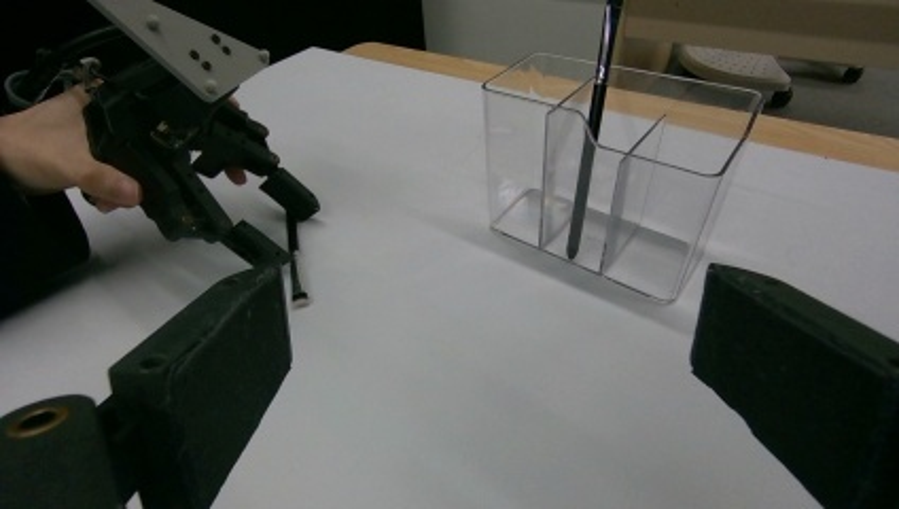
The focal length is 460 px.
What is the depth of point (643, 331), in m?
0.245
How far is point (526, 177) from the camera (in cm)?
26.6
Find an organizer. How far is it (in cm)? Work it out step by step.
Position in the image: (679, 121)
Opposite edges: (484, 105), (720, 202)
Size in pixels = √((720 − 484)² + (202 − 105)²) = 255 px
True size ≈ 12.7 cm
Depth = focal length × true size ÷ size in pixels = 460 × 12.7 ÷ 255 = 22.9 cm
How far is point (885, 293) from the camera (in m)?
0.248
